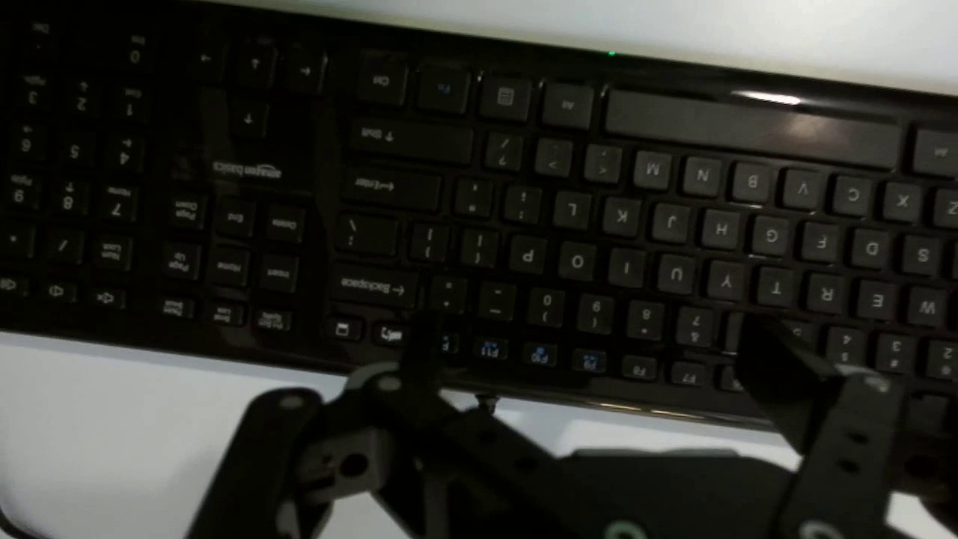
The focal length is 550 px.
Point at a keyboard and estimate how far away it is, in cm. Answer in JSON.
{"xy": [290, 177], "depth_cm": 21.1}
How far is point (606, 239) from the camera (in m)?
0.21
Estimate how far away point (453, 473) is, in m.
0.09
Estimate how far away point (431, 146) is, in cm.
20.8
